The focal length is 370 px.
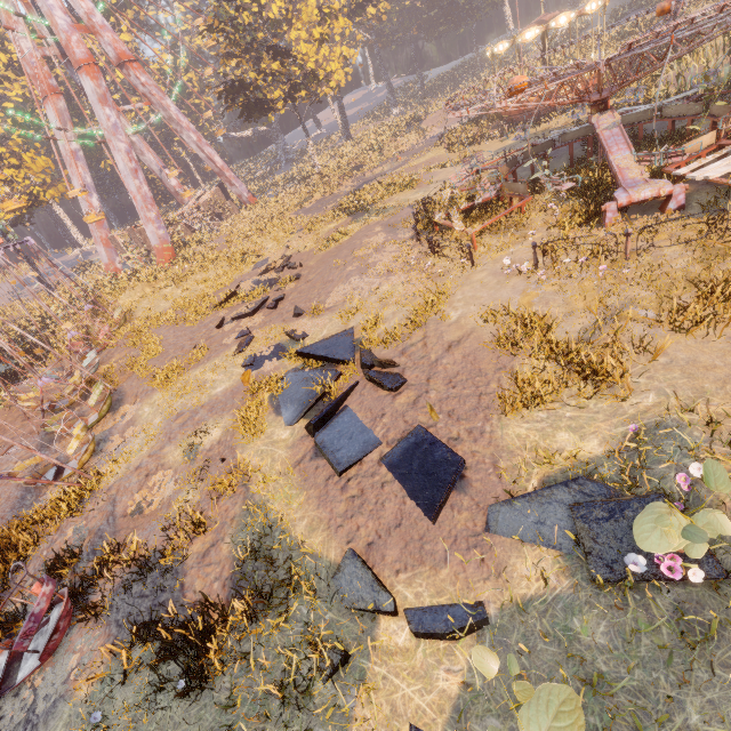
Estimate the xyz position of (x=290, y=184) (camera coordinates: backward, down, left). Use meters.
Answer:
(-49.81, -24.67, 10.20)

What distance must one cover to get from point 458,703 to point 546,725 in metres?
2.17

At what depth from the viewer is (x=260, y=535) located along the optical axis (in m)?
6.66

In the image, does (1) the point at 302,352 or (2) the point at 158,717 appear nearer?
(2) the point at 158,717

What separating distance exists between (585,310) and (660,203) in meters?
5.57

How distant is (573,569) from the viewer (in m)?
4.56

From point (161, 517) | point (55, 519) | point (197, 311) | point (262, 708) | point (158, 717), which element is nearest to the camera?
point (262, 708)

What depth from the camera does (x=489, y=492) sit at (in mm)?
5734

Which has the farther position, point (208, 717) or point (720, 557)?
point (208, 717)

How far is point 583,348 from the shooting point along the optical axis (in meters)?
6.98

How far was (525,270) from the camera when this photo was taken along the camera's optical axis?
9.41 metres

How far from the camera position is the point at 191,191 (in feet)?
135

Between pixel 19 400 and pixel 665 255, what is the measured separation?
22.3 meters

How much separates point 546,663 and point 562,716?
81.0 inches

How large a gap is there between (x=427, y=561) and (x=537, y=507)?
172 cm

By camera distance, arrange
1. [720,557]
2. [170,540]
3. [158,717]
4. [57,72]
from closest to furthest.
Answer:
[720,557] → [158,717] → [170,540] → [57,72]

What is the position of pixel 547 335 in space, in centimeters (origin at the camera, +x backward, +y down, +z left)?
(-729, -60, -364)

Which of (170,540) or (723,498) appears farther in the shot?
(170,540)

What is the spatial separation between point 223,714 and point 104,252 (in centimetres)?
4254

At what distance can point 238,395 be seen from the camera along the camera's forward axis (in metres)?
10.9

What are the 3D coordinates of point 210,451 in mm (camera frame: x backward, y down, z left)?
(-9492, 2240, 4019)

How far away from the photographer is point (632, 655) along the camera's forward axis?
12.5 ft

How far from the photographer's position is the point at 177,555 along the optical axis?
22.9 ft
